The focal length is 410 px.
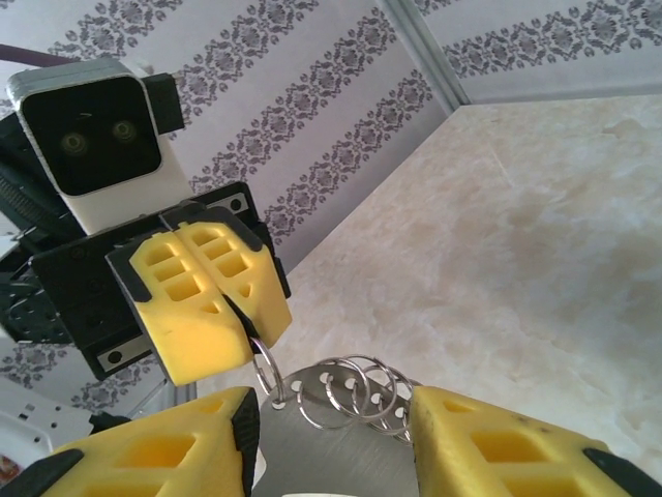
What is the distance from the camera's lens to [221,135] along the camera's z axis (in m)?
0.709

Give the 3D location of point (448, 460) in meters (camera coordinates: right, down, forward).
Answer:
(0.019, 0.033, 0.065)

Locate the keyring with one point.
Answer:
[319,426]

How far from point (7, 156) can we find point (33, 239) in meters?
0.056

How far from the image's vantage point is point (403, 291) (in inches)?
19.91

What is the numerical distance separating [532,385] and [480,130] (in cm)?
46.5

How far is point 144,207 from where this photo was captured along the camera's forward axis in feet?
0.608

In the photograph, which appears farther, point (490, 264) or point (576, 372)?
point (490, 264)

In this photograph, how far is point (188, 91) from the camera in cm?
67.2

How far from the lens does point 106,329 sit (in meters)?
0.177

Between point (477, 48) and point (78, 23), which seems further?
point (477, 48)

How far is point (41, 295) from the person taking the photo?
254 millimetres

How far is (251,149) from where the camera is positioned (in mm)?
732

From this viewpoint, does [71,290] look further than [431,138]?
No

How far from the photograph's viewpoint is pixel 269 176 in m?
0.756

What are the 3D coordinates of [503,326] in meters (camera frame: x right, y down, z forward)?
(0.159, 0.068, 0.375)

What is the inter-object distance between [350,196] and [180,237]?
67.3 centimetres

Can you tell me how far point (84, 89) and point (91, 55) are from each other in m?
0.597
